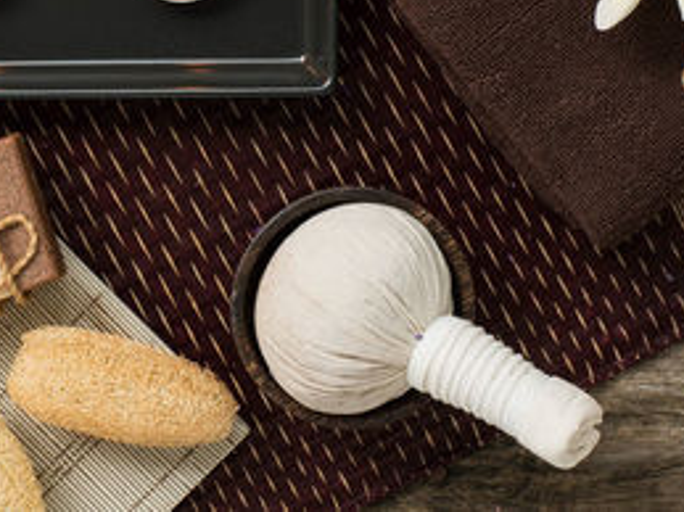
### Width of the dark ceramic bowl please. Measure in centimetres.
Approximately 8.5 centimeters

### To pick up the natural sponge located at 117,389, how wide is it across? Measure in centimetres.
Approximately 3.7 centimeters

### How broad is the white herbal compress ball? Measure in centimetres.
Approximately 6.2 centimeters

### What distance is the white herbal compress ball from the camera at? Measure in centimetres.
Approximately 66.7 centimeters

